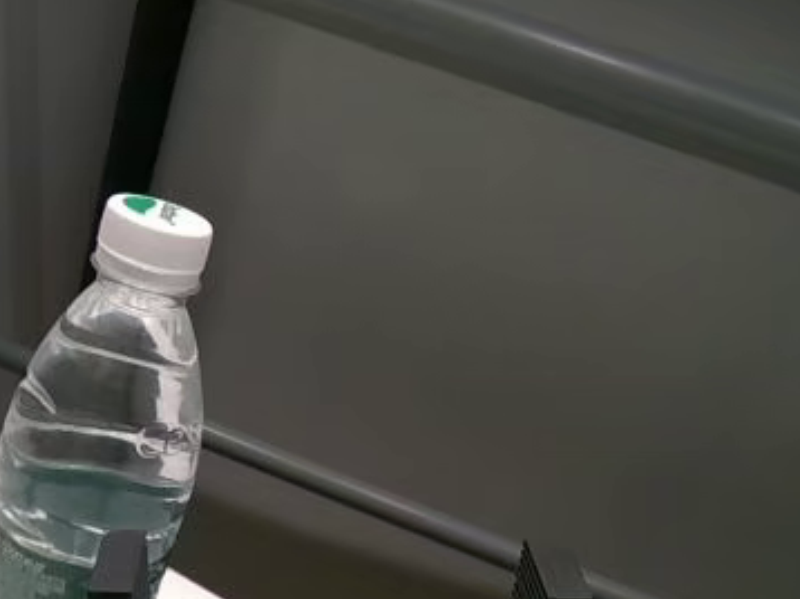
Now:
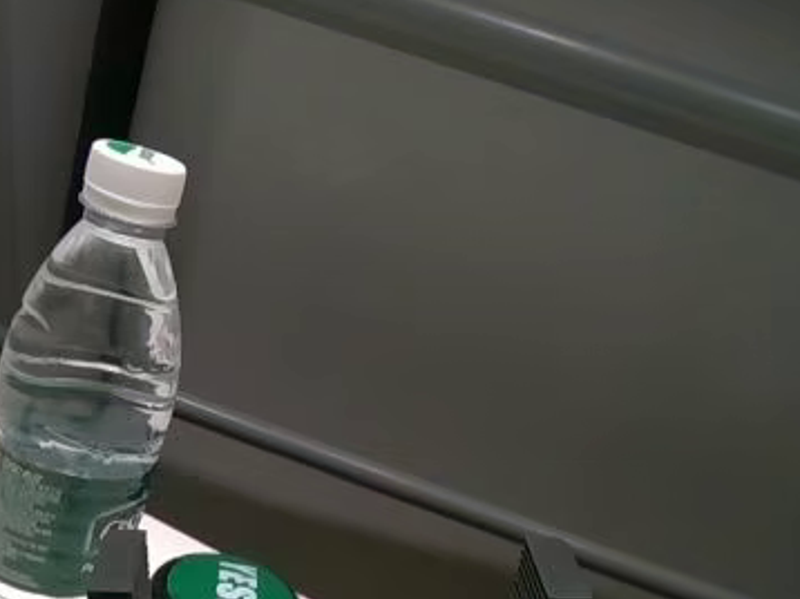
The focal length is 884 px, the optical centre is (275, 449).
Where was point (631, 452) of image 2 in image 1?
[675, 494]
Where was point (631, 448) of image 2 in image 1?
[675, 489]
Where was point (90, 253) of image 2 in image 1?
[105, 318]
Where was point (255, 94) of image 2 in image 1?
[290, 113]
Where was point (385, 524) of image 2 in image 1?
[413, 559]
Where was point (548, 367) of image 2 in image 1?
[590, 403]
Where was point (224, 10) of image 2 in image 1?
[260, 24]
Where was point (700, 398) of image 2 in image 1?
[751, 441]
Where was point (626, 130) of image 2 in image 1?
[681, 158]
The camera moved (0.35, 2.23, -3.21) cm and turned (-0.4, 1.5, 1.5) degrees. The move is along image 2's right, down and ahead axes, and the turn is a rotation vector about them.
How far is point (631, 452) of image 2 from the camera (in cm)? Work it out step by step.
Same point in image 1: (675, 494)
Lens distortion: small
With the camera's turn undone = (675, 494) rotated by (0.4, -1.5, -1.5) degrees = (648, 477)
Shift in y = 477 - 452 = 25 px
Pixels from centre = 477 - 449 = 28 px
Depth = (focal length * move down - pixels from centre * move ahead) / shift = (884 * 2.23 - 28 * (-3.21)) / 25 = (1971.32 - (-89.88)) / 25 = 2061.2 / 25 = 82.4 cm
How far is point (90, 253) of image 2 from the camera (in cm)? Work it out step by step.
Same point in image 1: (105, 318)
Lens distortion: small
With the camera's turn undone = (105, 318) rotated by (0.4, -1.5, -1.5) degrees = (77, 316)
Shift in y = 316 - 253 = 63 px
Pixels from centre = 316 - 449 = -133 px
Depth = (focal length * move down - pixels from centre * move ahead) / shift = (884 * 2.23 - (-133) * (-3.21)) / 63 = (1971.32 - 426.93) / 63 = 1544.39 / 63 = 24.5 cm
